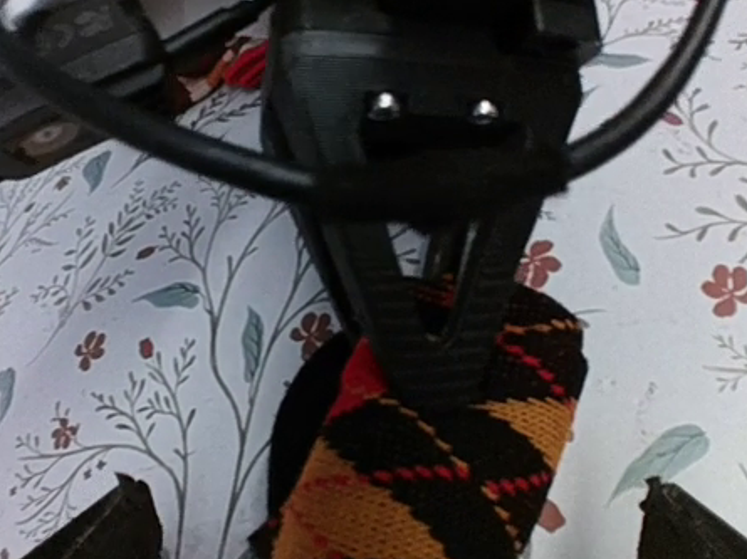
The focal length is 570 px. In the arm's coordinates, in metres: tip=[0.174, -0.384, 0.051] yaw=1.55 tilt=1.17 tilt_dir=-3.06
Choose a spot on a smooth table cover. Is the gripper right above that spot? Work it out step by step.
Smooth table cover: at (88, 321)
Where the gripper would land: (395, 523)
Gap right in the picture ≈ -0.141 m
Gap up in the picture ≈ 0.088 m
Picture right, in the arm's axes = (cos(yaw), sin(yaw)) = (cos(1.55), sin(1.55)) = (0.021, 1.000)
Picture up, in the arm's axes = (-sin(yaw), cos(yaw)) = (-1.000, 0.021)
Move = gap right * picture right + gap up * picture up = -0.141 * (0.021, 1.000) + 0.088 * (-1.000, 0.021) = (-0.091, -0.139) m
Target = tip + move = (0.174, -0.384) + (-0.091, -0.139) = (0.083, -0.523) m
Distance to move = sqrt((-0.091)^2 + (-0.139)^2) = 0.166 m
Lined up (within 0.02 m)? 0.166 >= 0.02, so no
